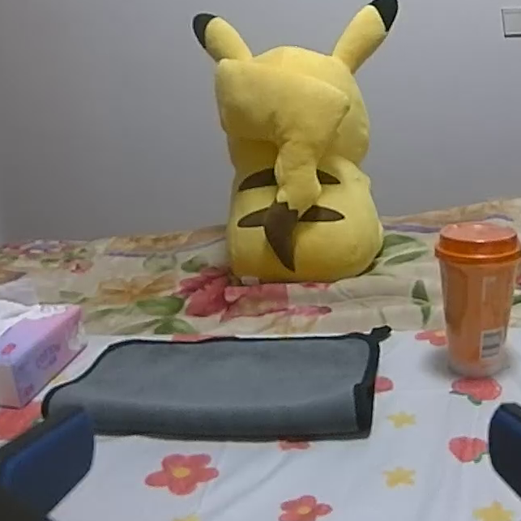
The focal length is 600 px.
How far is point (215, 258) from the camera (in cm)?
104.4
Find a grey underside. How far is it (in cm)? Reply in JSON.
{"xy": [234, 390], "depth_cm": 53.6}
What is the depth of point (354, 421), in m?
0.468
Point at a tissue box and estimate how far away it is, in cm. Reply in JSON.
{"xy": [5, 372], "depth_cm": 54.2}
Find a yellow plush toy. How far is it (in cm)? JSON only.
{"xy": [292, 116], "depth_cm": 80.9}
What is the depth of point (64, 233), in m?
2.050
